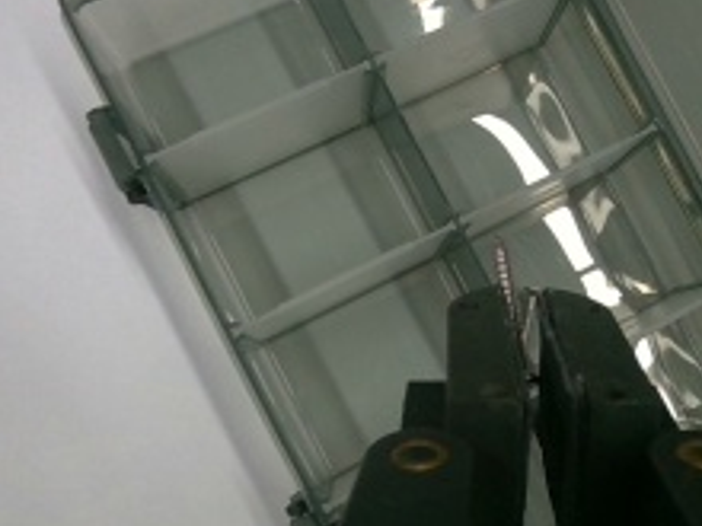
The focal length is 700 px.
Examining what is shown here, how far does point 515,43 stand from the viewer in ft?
0.715

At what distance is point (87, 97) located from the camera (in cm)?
23.0

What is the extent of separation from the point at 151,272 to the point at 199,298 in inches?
0.63

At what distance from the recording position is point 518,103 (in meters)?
0.228

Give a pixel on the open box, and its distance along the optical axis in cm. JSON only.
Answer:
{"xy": [266, 129], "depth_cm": 19.6}

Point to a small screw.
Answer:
(505,269)

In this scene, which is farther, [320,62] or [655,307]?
[320,62]

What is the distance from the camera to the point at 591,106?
227 mm

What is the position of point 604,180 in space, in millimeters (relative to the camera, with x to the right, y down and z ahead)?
(84, -28, 222)

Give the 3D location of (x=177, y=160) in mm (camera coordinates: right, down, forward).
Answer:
(-44, -26, 190)

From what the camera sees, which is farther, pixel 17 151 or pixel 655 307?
pixel 17 151

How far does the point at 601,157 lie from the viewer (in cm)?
18.5

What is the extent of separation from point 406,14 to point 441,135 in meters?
0.043

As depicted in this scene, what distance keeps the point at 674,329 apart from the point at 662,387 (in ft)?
0.064

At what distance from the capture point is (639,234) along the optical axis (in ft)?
0.720

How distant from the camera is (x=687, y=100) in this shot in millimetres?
223

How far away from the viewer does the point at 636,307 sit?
21.5 centimetres

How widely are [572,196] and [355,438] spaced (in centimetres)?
10.4
